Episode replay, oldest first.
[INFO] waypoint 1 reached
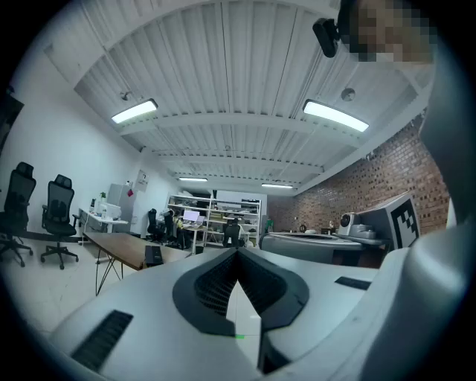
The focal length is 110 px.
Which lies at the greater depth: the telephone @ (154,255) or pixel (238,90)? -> pixel (238,90)
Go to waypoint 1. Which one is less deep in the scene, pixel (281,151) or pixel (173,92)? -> pixel (173,92)
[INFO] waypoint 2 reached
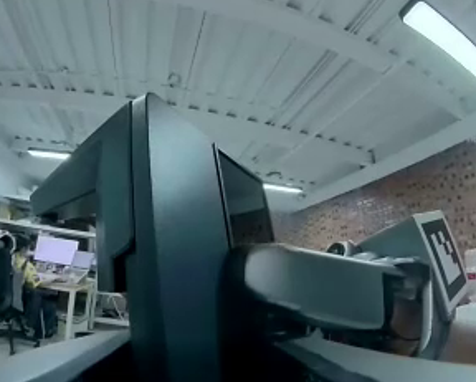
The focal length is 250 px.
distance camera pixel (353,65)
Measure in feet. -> roughly 6.8 feet
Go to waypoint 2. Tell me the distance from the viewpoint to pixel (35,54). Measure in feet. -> roughly 5.8 feet
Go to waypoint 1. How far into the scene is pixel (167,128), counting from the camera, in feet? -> roughly 7.0 feet
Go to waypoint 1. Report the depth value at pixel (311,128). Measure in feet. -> roughly 5.4 feet
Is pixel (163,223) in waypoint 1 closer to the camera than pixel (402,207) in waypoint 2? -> no
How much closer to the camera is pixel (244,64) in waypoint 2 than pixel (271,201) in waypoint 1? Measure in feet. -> 13.0 feet
